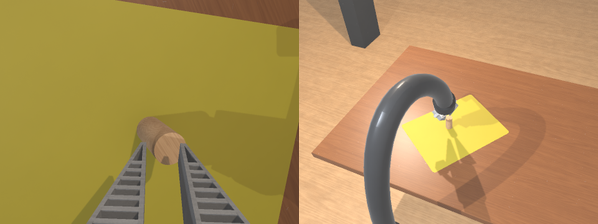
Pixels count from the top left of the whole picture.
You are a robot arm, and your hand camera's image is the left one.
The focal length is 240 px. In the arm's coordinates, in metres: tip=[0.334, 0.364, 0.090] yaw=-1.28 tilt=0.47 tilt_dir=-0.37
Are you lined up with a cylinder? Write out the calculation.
Cylinder: pixel (160, 140)
Going straight down, the gripper lands at: (156, 146)
Error right in the image ~ 0.002 m
Error up in the image ~ 0.005 m
Image right, in the arm's axes = (cos(yaw), sin(yaw)) = (cos(-1.28), sin(-1.28)) = (0.287, -0.958)
Image up, in the arm's axes = (-sin(yaw), cos(yaw)) = (0.958, 0.287)
Move = error right * image right + error up * image up = 0.002 * (0.287, -0.958) + 0.005 * (0.958, 0.287) = (0.005, 0.000) m
New position = tip + move = (0.334, 0.364) + (0.005, 0.000) = (0.339, 0.364) m
Length of the move = sqrt(0.005**2 + 0.000**2) = 0.005 m
Lined up (within 0.02 m)? 0.005 < 0.02, so yes
